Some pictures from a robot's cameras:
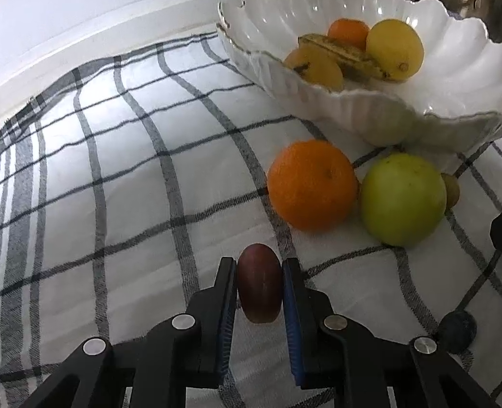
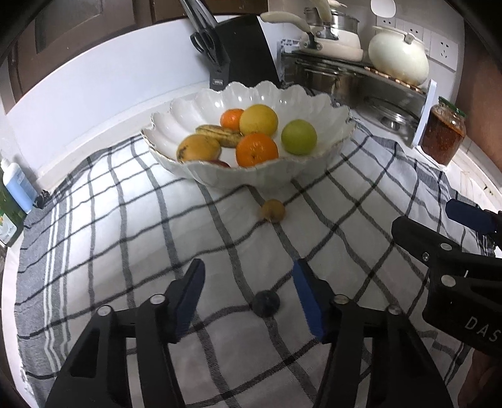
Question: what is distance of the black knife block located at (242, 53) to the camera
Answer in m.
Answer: 0.291 meters

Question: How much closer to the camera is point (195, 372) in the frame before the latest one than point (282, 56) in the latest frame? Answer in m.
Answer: 0.323 meters

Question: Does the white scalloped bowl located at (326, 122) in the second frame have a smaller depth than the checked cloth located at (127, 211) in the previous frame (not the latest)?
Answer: No

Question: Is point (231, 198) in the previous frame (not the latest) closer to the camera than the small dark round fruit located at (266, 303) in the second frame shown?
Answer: No

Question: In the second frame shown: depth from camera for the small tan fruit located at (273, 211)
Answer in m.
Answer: 0.179 meters

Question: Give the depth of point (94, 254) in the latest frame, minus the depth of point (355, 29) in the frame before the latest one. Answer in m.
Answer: -0.064 meters

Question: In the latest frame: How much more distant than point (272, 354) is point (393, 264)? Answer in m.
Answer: 0.035 meters

